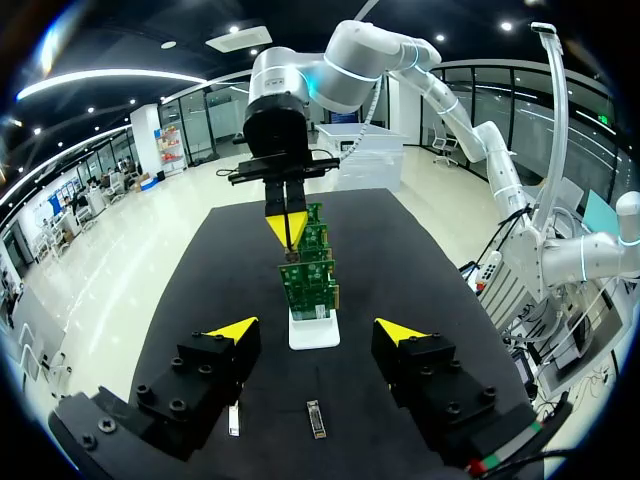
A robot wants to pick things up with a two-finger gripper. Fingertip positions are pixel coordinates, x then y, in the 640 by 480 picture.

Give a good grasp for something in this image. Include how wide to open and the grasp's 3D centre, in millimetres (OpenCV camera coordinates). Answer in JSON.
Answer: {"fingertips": [[269, 272], [343, 264]], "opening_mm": 89, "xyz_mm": [-18, 30, 249]}

